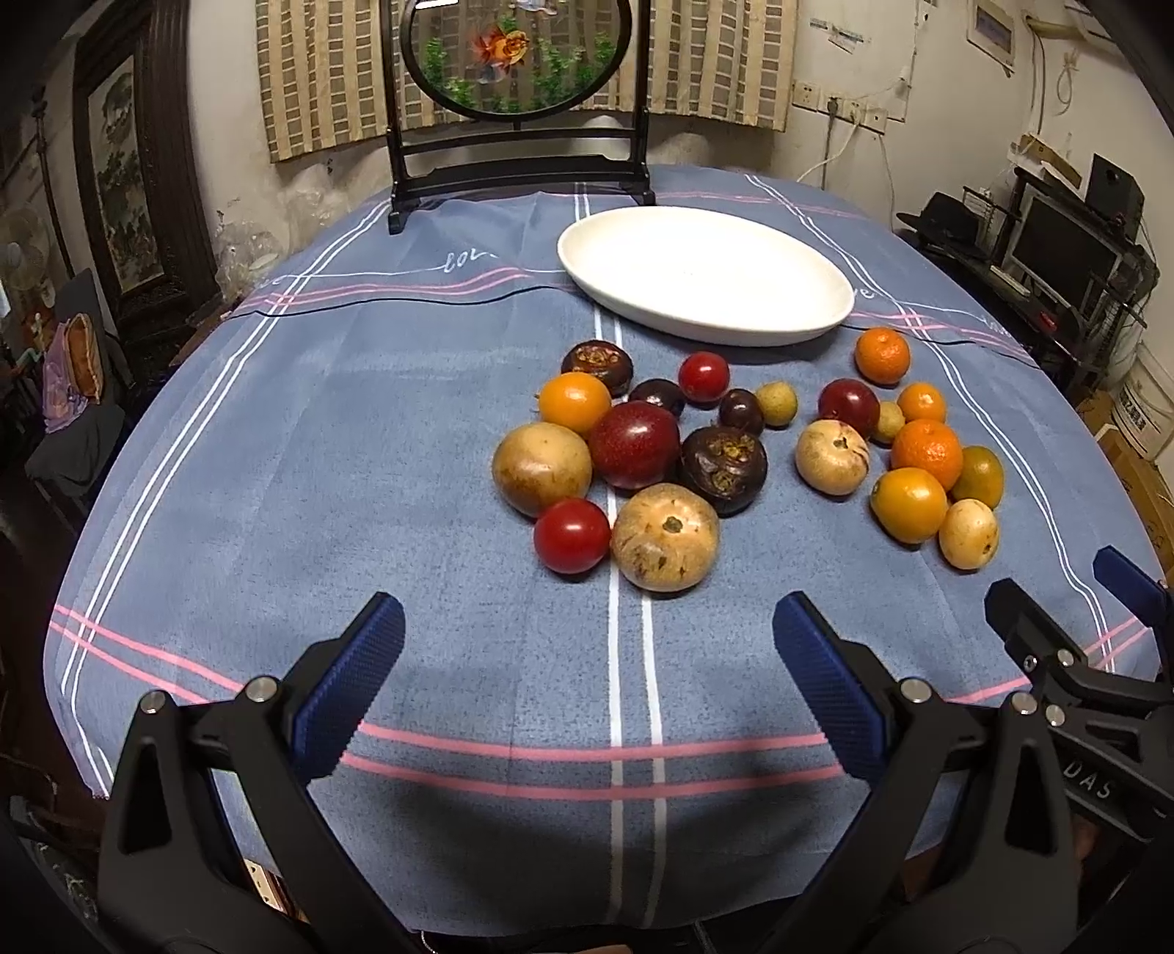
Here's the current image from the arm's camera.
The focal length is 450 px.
Bucketing x into two bins where bin 0 is the right half, which does the tan round fruit @ (829, 452) fall in, column 0 or column 1? Answer: Column 0.
If a robot asked for the leftmost of the red tomato @ (572, 531) and the tan round fruit @ (829, 452) picked the red tomato @ (572, 531), did it make a mistake? Answer: No.
